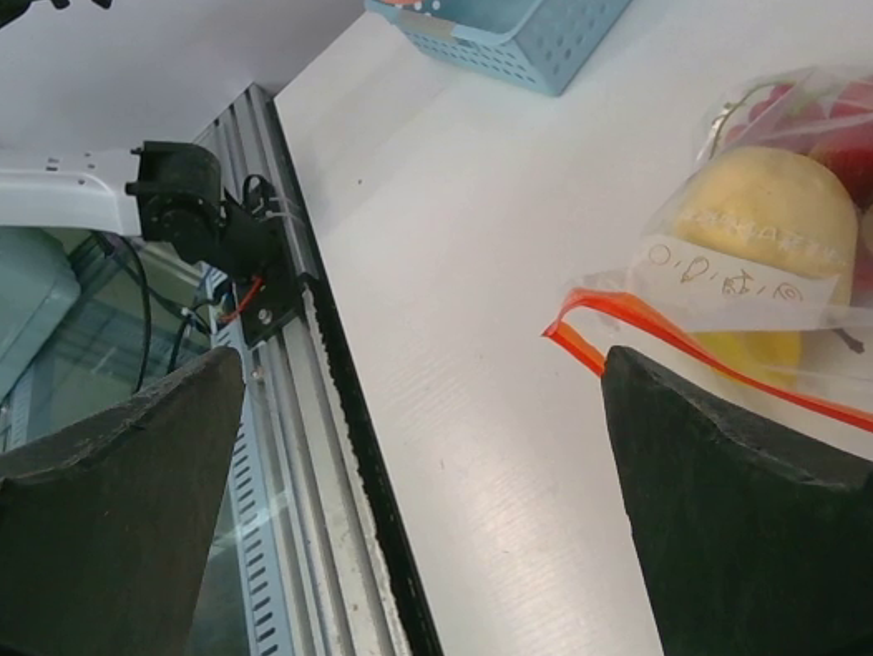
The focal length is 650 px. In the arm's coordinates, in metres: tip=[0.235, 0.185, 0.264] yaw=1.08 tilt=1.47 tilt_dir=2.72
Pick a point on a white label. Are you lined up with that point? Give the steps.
White label: pixel (707, 289)
Where the gripper would land, going straight down: (717, 533)
Gap right in the picture ≈ 0.043 m
Gap up in the picture ≈ 0.075 m
Picture right, in the arm's axes = (cos(yaw), sin(yaw)) = (cos(1.08), sin(1.08)) = (0.471, 0.882)
Picture up, in the arm's axes = (-sin(yaw), cos(yaw)) = (-0.882, 0.471)
Move = gap right × picture right + gap up × picture up = 0.043 × (0.471, 0.882) + 0.075 × (-0.882, 0.471) = (-0.046, 0.073) m
Goal = tip + move = (0.235, 0.185) + (-0.046, 0.073) = (0.189, 0.258) m
Length of the move = √((-0.046)² + 0.073²) = 0.086 m
Lined up (within 0.02 m)? 0.086 ≥ 0.02, so no
